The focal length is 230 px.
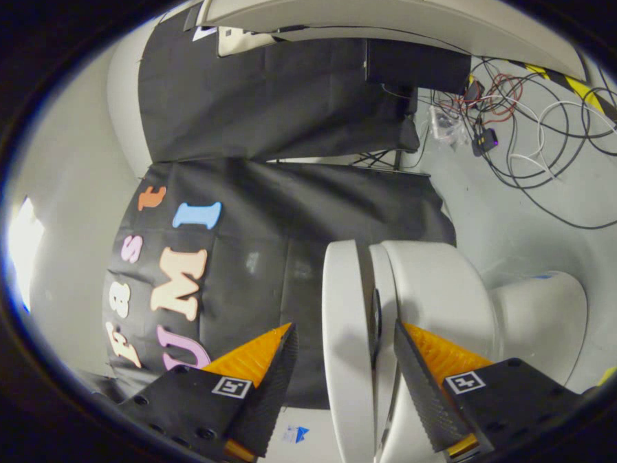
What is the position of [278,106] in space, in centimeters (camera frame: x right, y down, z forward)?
(-17.9, -70.3, 95.5)

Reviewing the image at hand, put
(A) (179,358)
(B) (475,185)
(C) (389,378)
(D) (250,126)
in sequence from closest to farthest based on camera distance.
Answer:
(C) (389,378) → (B) (475,185) → (A) (179,358) → (D) (250,126)

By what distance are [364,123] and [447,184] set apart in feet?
2.000

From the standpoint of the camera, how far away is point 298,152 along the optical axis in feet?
3.913

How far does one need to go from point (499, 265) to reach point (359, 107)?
1043 millimetres

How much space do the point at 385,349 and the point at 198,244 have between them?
1012 mm

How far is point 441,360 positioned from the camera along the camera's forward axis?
7.9cm

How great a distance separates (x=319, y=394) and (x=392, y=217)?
35.92 inches

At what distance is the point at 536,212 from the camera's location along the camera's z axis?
0.289 m

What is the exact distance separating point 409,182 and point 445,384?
3.722 ft

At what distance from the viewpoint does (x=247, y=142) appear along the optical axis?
1096 mm

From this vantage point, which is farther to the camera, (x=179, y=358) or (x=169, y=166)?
(x=169, y=166)

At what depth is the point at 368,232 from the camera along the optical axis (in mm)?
942

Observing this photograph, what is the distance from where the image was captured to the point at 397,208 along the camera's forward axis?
3.152 ft

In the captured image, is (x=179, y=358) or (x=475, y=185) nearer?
(x=475, y=185)

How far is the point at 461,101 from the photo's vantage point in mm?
505

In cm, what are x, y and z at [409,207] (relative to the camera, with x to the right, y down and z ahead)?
(45.4, -12.9, 94.4)

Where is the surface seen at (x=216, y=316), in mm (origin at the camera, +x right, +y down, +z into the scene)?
(-394, 387, 816)

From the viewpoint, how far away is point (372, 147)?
3.887 ft

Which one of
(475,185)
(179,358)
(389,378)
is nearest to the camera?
(389,378)

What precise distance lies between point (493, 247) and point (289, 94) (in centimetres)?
112.0

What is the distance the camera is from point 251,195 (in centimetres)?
109.1

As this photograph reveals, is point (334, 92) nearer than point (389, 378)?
No
